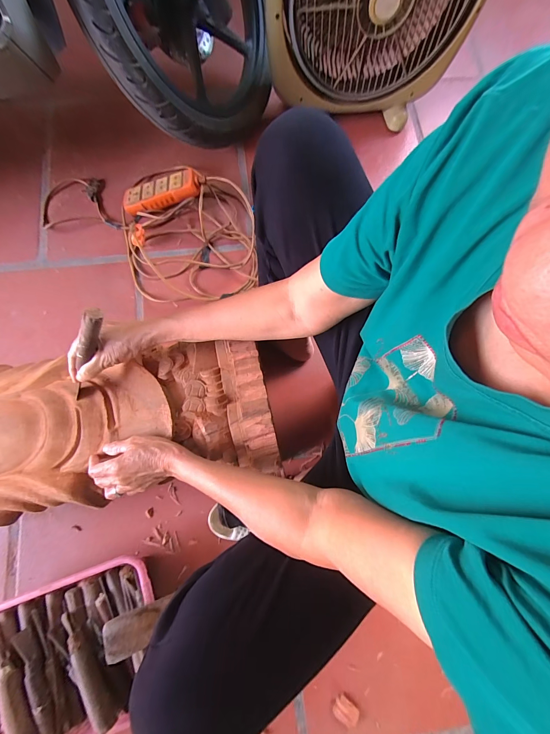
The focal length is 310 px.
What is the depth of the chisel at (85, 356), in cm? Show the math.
Endpoints: (91, 309), (78, 400)
Physical size ≈ 13.0 cm
Apparent size = √((91 − 78)² + (400 − 309)²) = 92 px
Distance from the camera = focal length × physical size ÷ apparent size = 310 × 13.0 ÷ 92 = 43.8 cm
